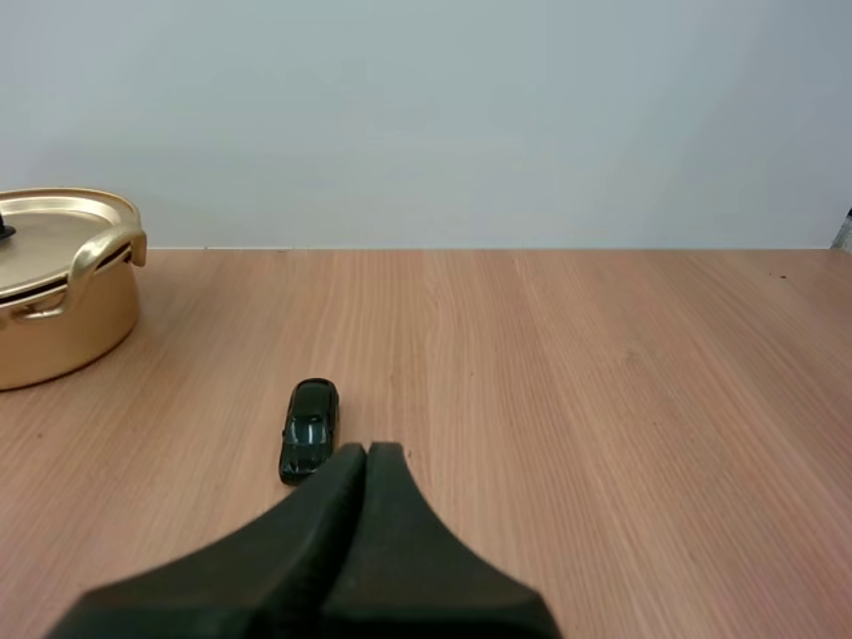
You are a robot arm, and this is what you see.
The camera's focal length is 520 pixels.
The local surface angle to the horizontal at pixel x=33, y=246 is 5 degrees.
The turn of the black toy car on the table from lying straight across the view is 88 degrees.
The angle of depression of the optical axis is 34 degrees.
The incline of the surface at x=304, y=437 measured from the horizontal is 13 degrees.
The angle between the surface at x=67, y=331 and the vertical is 14 degrees.
